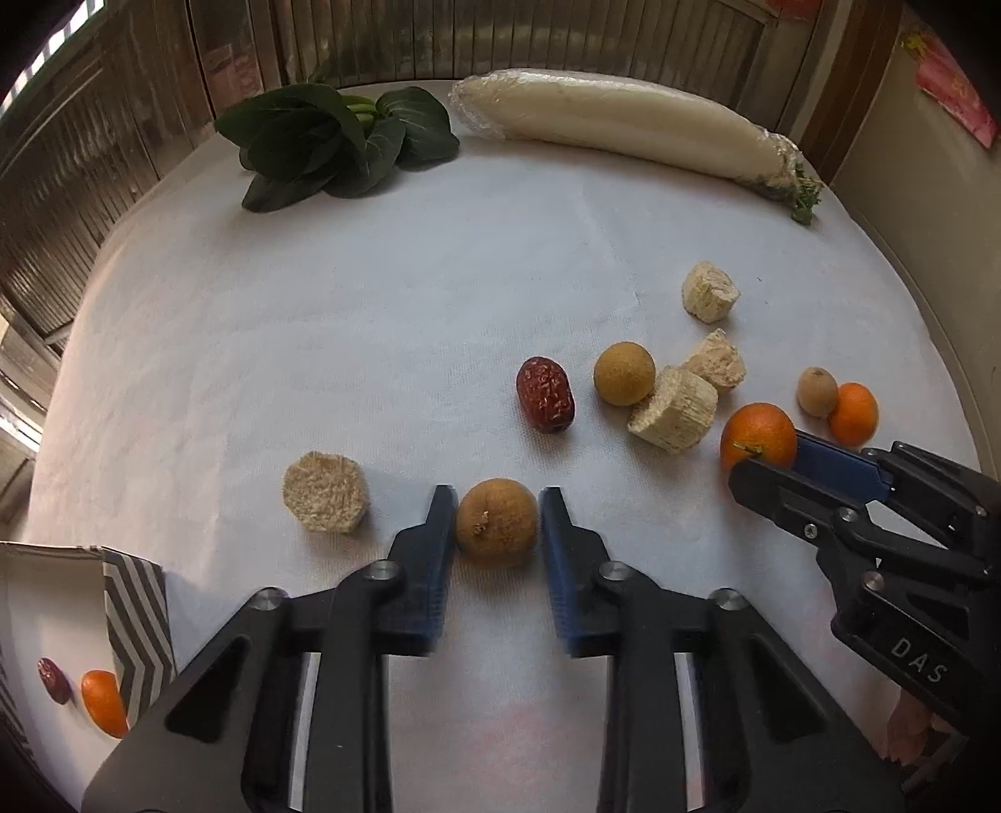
### The red date seen at [546, 394] length?
0.029 metres

### Judging by the image, how wide do you think the red date seen at [546, 394] is?
0.019 metres

### In this picture, how far from the camera is the red date seen at [546, 394]?
0.132 metres

### Determine whether the white cloth seen at [376, 313] or the wrapped white radish seen at [626, 119] is closer to the camera.
The white cloth

### How far off is the brown longan seen at [496, 523] from whoever took this picture?
0.103 metres

